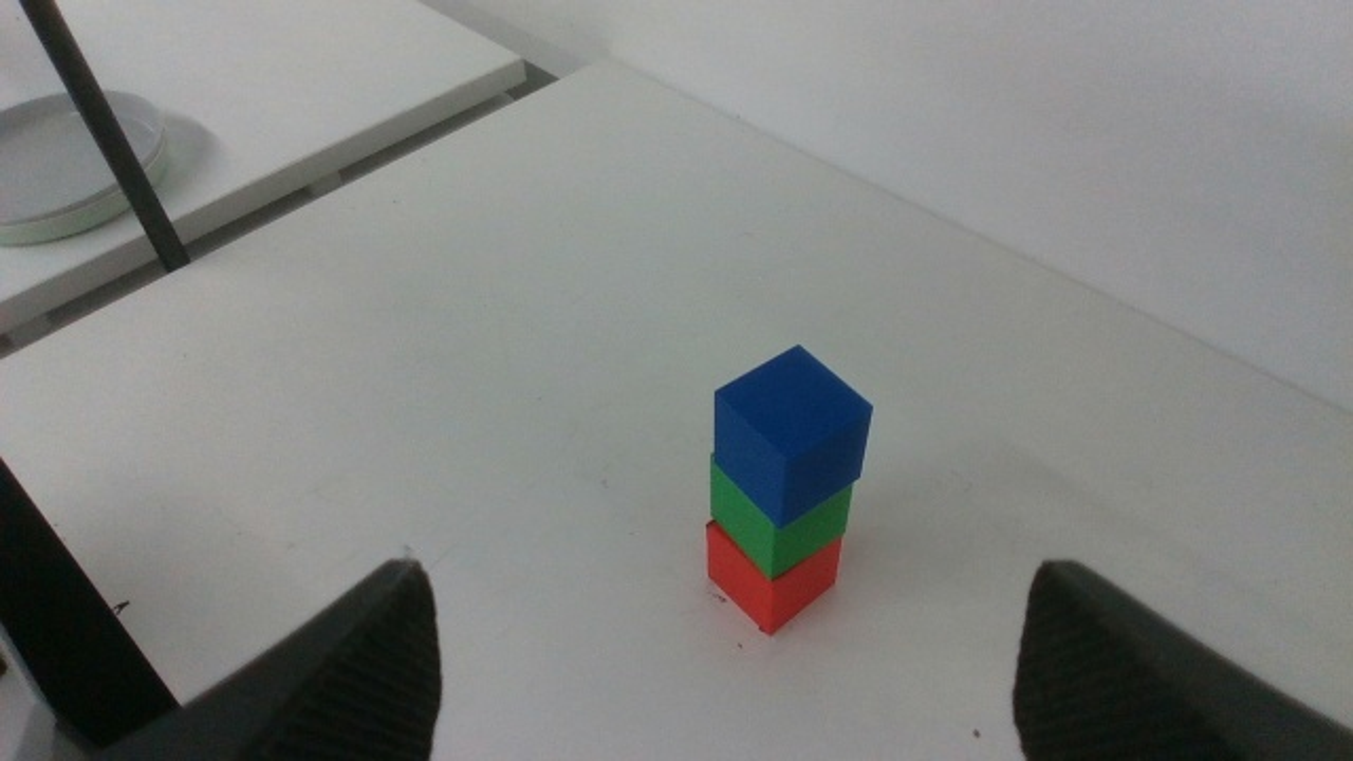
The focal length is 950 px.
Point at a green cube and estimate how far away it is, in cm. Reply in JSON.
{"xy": [772, 546], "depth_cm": 44.5}
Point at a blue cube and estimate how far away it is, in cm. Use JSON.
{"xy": [791, 415], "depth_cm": 41.6}
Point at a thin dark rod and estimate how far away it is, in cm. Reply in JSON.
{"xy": [106, 136], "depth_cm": 64.9}
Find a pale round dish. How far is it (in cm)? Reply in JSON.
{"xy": [64, 197], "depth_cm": 74.4}
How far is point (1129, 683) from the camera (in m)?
0.093
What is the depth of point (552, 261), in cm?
71.5
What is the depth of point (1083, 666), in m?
0.102
